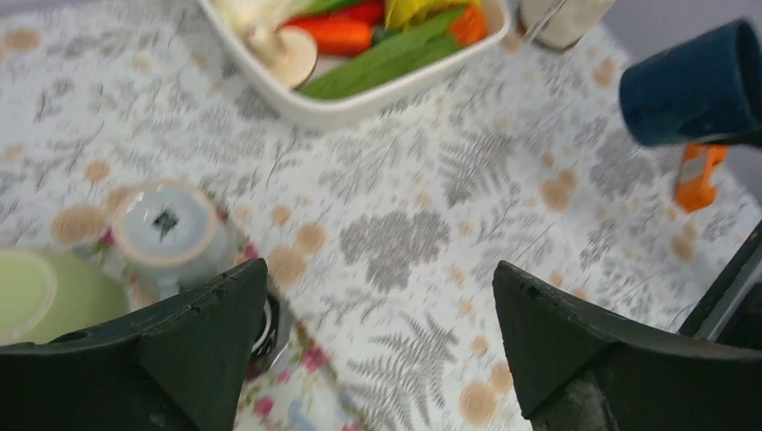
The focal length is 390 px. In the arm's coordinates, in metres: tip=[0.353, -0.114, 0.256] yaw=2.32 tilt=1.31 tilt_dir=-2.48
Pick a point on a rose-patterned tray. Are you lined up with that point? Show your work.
Rose-patterned tray: at (295, 399)
Going straight down, the gripper lands at: (307, 339)
Error right in the picture ≈ -0.007 m
Error up in the picture ≈ -0.050 m
Picture right, in the arm's axes = (cos(yaw), sin(yaw)) = (cos(2.32), sin(2.32)) = (-0.681, 0.732)
Picture up, in the arm's axes = (-sin(yaw), cos(yaw)) = (-0.732, -0.681)
Move = error right × picture right + error up × picture up = -0.007 × (-0.681, 0.732) + (-0.050) × (-0.732, -0.681) = (0.041, 0.029) m
New position = tip + move = (0.353, -0.114) + (0.041, 0.029) = (0.394, -0.085) m
Length of the move = √(0.041² + 0.029²) = 0.050 m
Lined up (within 0.02 m)? 0.050 ≥ 0.02, so no
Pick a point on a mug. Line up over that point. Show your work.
Mug: at (172, 241)
Going straight down, the gripper lands at: (307, 339)
Error right in the picture ≈ -0.109 m
Error up in the picture ≈ 0.053 m
Picture right, in the arm's axes = (cos(yaw), sin(yaw)) = (cos(2.32), sin(2.32)) = (-0.681, 0.732)
Picture up, in the arm's axes = (-sin(yaw), cos(yaw)) = (-0.732, -0.681)
Move = error right × picture right + error up × picture up = -0.109 × (-0.681, 0.732) + 0.053 × (-0.732, -0.681) = (0.035, -0.116) m
New position = tip + move = (0.353, -0.114) + (0.035, -0.116) = (0.388, -0.230) m
Length of the move = √(0.035² + (-0.116)²) = 0.121 m
Lined up already (within 0.02 m)? 0.121 ≥ 0.02, so no
